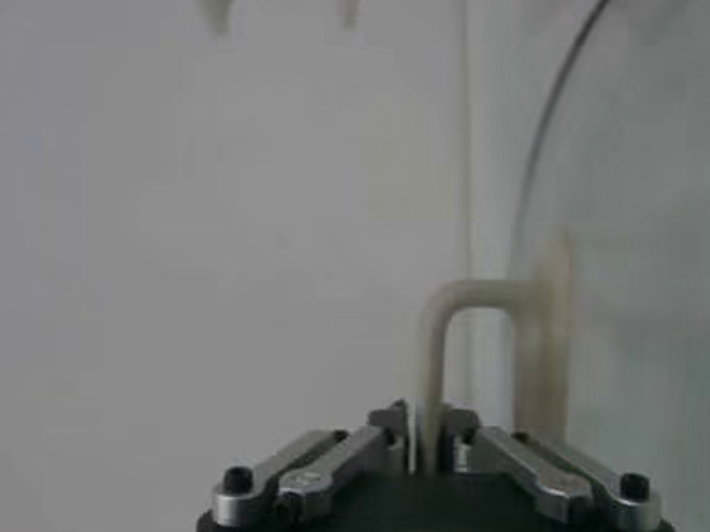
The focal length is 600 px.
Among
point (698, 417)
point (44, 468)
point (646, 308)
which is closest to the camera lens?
point (698, 417)

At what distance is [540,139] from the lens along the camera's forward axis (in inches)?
15.15

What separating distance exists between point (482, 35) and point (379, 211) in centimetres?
17.7

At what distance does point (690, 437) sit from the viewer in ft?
0.767

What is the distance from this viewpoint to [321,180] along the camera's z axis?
55.7cm

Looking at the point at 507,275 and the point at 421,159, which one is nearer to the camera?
the point at 507,275

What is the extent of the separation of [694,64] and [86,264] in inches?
19.54

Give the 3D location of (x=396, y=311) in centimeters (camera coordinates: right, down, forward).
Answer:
(3.9, 4.2, 55.6)

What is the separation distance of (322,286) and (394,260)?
7.0cm

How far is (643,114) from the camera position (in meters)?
0.265

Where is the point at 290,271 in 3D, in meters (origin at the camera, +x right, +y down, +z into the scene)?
(-0.058, 0.005, 0.555)

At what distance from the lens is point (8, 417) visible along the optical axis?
54.5cm

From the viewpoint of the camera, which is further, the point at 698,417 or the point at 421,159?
the point at 421,159

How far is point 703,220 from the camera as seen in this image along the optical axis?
225 millimetres

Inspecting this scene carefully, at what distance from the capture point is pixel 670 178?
0.805ft

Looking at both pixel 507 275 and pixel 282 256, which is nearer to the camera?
pixel 507 275

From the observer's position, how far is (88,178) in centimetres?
55.0

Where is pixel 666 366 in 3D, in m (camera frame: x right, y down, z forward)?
(0.134, 0.043, 0.249)

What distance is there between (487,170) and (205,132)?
255 millimetres

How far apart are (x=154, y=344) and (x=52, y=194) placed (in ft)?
0.525

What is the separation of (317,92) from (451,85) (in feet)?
0.409

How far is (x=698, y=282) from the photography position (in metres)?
0.228

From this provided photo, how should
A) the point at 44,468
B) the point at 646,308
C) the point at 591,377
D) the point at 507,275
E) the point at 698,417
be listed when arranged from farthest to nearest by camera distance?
the point at 44,468 → the point at 507,275 → the point at 591,377 → the point at 646,308 → the point at 698,417
